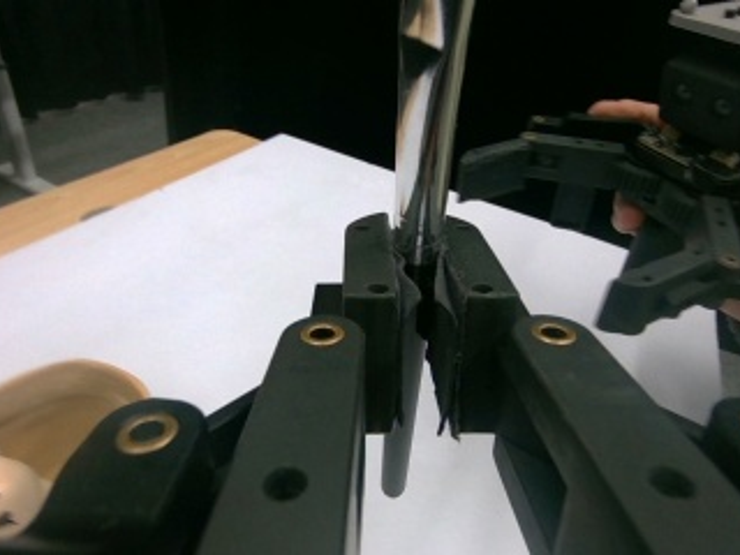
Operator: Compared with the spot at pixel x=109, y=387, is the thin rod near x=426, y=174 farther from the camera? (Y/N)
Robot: N
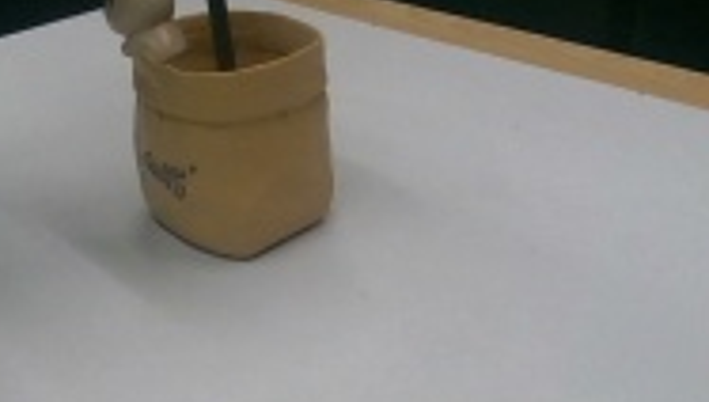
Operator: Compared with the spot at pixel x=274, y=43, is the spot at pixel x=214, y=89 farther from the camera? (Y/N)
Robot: N
